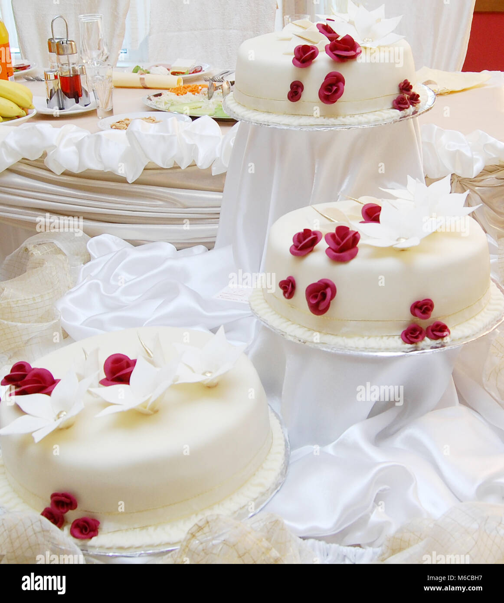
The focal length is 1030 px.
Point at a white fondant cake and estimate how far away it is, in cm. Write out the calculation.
Pixel: (324, 58)
Edges: (237, 76), (412, 63)
Apparent span = √((412 - 237)² + (76 - 63)²) = 175 px
True span ≈ 26.1 cm
Distance = focal length × true span / apparent span = 1030 × 26.1 / 175 = 153.6 cm
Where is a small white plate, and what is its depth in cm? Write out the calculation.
Pixel: (140, 114)
Edges: (98, 122), (187, 116)
Apparent span = √((187 - 98)² + (122 - 116)²) = 89 px
True span ≈ 17.9 cm
Distance = focal length × true span / apparent span = 1030 × 17.9 / 89 = 207.2 cm
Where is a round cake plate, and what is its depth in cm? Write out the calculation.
Pixel: (239, 515)
Edges: (101, 562), (287, 462)
Apparent span = √((287 - 101)² + (562 - 462)²) = 211 px
True span ≈ 24.7 cm
Distance = focal length × true span / apparent span = 1030 × 24.7 / 211 = 120.6 cm
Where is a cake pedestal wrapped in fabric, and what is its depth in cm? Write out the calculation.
Pixel: (306, 175)
Edges: (221, 209), (418, 133)
Apparent span = √((418 - 221)² + (209 - 133)²) = 211 px
True span ≈ 34.5 cm
Distance = focal length × true span / apparent span = 1030 × 34.5 / 211 = 168.4 cm
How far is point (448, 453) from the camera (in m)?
1.377
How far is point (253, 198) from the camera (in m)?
1.764
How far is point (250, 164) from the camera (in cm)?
172.2
